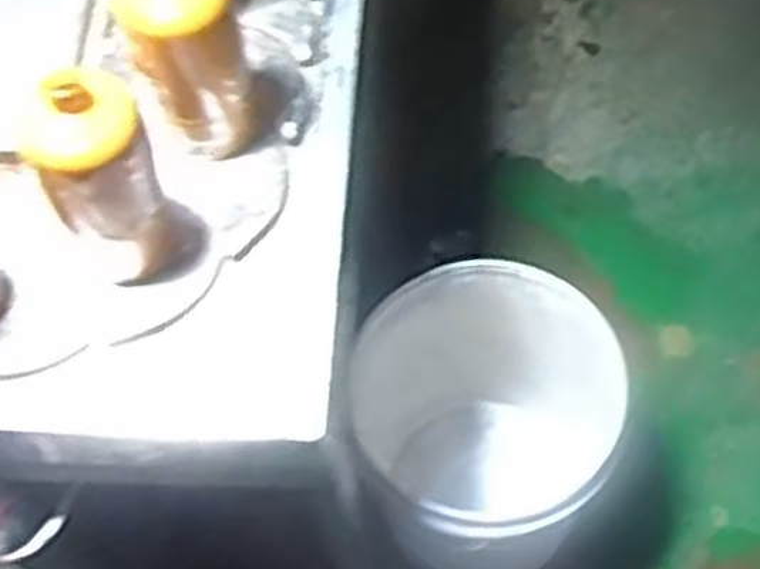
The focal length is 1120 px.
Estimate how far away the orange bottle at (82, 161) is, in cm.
80.3
